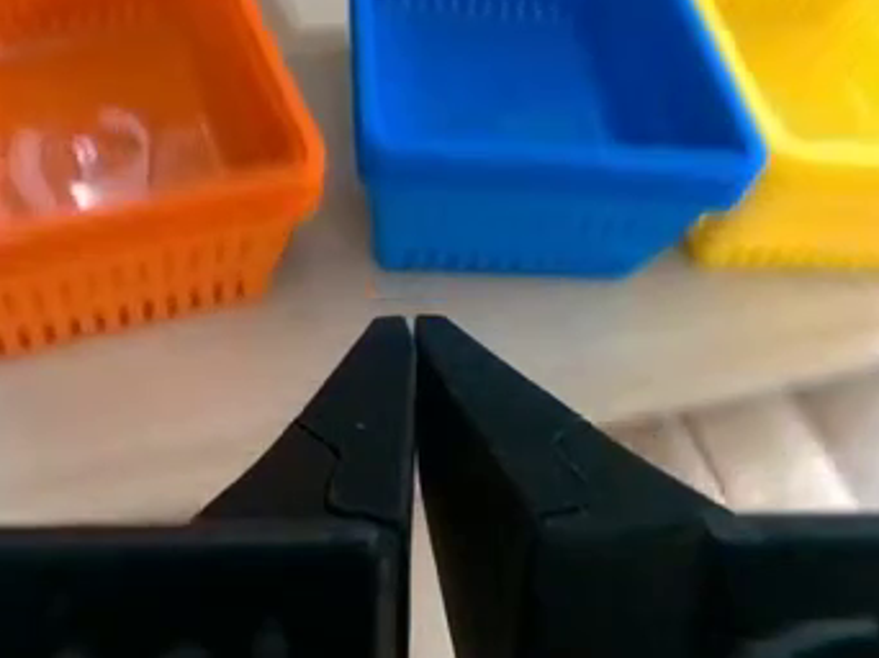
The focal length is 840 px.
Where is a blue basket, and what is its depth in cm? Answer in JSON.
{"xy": [548, 114], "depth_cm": 32.3}
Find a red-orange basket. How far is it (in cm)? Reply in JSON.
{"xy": [62, 42], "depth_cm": 32.5}
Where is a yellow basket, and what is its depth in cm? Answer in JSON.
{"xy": [852, 78], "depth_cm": 34.8}
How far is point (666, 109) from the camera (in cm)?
27.7
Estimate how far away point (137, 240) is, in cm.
20.8
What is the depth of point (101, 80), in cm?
32.6
